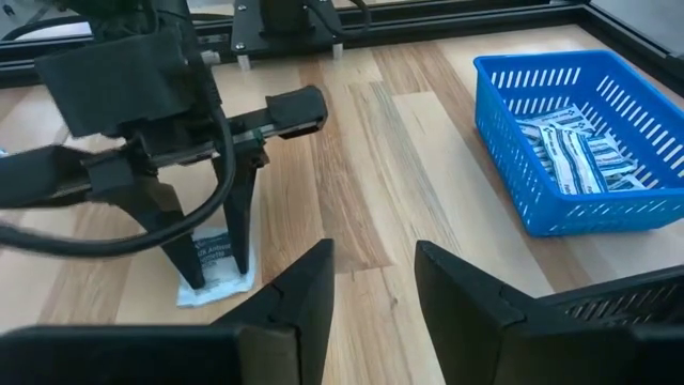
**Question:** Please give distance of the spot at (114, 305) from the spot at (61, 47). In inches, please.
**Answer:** 14.1

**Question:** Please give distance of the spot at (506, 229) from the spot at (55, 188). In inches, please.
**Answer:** 10.3

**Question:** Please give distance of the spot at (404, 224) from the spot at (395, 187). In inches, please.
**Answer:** 1.4

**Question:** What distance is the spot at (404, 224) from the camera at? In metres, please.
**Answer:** 0.242

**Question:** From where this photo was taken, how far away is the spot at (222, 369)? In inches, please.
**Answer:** 1.4

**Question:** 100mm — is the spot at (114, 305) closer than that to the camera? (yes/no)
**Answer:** no

